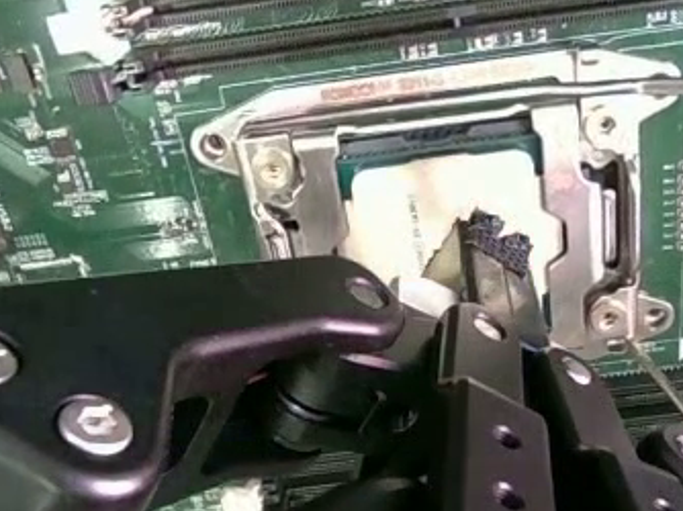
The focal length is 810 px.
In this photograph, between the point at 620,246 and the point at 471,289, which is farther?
the point at 620,246

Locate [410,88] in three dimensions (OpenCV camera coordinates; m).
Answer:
(0.014, -0.034, 0.168)

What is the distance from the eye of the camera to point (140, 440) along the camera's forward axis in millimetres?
74

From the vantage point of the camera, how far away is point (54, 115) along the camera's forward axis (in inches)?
6.99

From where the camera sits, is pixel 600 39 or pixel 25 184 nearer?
pixel 600 39

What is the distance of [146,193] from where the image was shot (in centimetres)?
18.4

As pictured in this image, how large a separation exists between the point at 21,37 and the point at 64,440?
0.405 feet

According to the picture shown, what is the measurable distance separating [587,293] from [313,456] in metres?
0.098

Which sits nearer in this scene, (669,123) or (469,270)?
(469,270)

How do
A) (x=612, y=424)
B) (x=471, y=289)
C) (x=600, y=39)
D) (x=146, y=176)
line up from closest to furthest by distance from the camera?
(x=612, y=424) < (x=471, y=289) < (x=600, y=39) < (x=146, y=176)

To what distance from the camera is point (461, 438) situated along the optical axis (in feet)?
0.288

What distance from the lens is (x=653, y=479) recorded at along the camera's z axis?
0.095m

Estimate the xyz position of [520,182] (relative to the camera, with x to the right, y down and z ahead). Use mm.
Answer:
(38, -15, 169)

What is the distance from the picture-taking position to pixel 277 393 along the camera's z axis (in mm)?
109

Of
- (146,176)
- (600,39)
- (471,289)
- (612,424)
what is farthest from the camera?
(146,176)

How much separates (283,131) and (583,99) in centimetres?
6.2

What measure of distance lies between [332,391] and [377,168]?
72 mm

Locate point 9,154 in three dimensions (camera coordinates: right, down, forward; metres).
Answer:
(-0.071, -0.021, 0.182)

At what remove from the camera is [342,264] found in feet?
0.389

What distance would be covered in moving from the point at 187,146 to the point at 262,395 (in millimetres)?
84

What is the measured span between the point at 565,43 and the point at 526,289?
52 millimetres

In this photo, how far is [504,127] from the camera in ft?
0.552

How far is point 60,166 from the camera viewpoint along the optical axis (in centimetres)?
18.3
